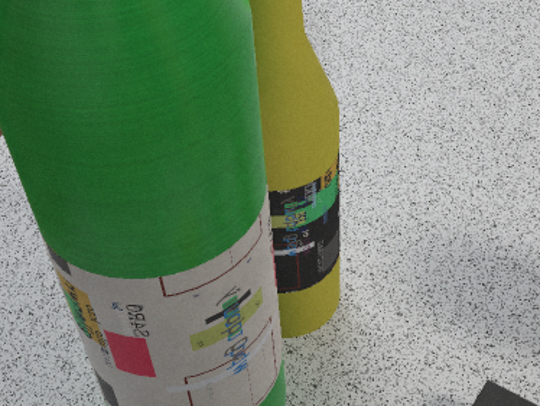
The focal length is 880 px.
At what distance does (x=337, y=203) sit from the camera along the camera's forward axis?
428 mm

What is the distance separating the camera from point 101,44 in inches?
9.82

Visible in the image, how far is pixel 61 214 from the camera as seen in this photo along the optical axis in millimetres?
297

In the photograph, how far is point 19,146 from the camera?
0.282 meters

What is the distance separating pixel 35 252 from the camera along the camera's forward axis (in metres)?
0.531

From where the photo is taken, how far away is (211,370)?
14.24 inches

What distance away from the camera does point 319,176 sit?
39.7 cm

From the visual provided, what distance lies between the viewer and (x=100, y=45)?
250 mm

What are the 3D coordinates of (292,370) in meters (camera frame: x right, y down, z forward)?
(0.012, 0.088, 0.462)

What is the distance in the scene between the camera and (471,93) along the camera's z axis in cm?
60.6
